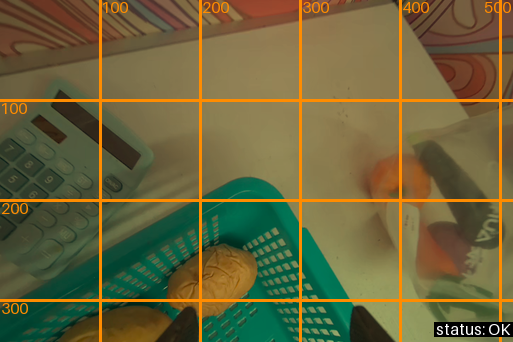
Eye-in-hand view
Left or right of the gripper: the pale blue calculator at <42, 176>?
Looks like left.
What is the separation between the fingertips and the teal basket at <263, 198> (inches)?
The teal basket at <263, 198> is 4.4 inches away.
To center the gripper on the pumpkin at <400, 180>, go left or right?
Easy: right.
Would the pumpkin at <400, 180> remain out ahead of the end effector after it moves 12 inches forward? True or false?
False
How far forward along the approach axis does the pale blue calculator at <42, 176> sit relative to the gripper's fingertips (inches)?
I'd say 5.7 inches.
